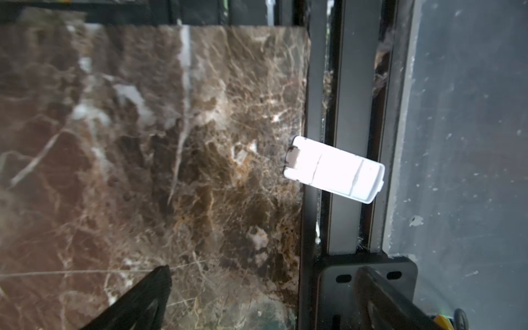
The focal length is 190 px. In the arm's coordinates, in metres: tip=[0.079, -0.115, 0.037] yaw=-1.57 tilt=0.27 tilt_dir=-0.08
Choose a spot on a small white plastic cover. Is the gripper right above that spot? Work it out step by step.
Small white plastic cover: at (329, 168)
Going straight down, the gripper lands at: (258, 242)
Error right in the picture ≈ 0.043 m
Error up in the picture ≈ 0.047 m
Picture right, in the arm's axes = (cos(yaw), sin(yaw)) = (cos(-1.57), sin(-1.57)) = (0.001, -1.000)
Picture up, in the arm's axes = (-sin(yaw), cos(yaw)) = (1.000, 0.001)
Move = error right × picture right + error up × picture up = 0.043 × (0.001, -1.000) + 0.047 × (1.000, 0.001) = (0.047, -0.043) m
Goal = tip + move = (0.079, -0.115) + (0.047, -0.043) = (0.126, -0.158) m
Distance to move = √(0.047² + (-0.043)²) = 0.064 m
Lined up (within 0.02 m)? 0.064 ≥ 0.02, so no
